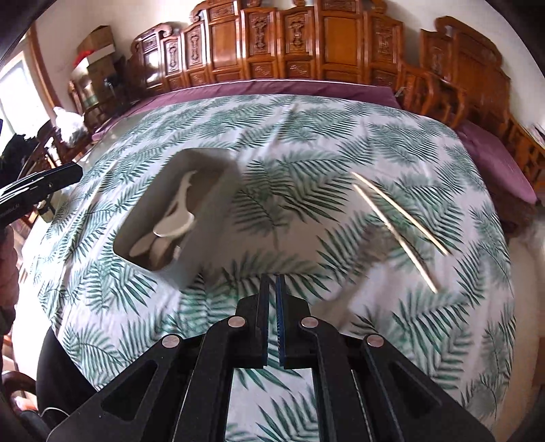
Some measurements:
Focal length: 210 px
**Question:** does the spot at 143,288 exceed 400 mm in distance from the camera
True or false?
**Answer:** False

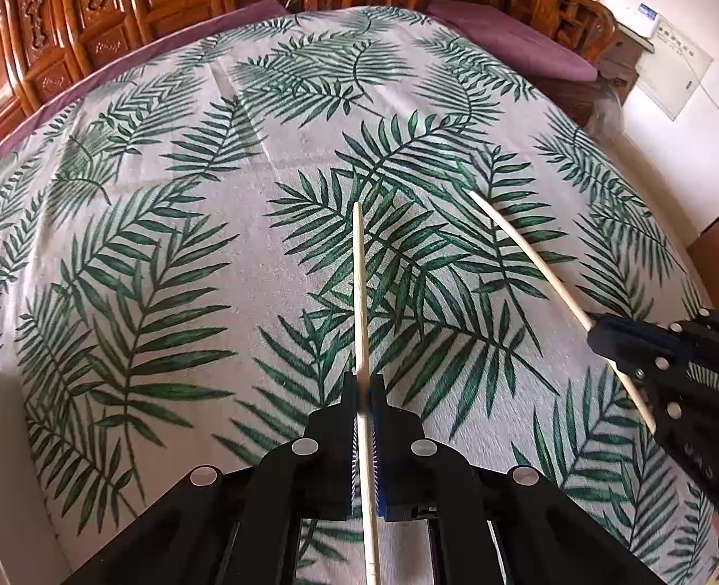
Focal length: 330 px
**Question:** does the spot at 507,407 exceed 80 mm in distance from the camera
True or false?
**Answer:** True

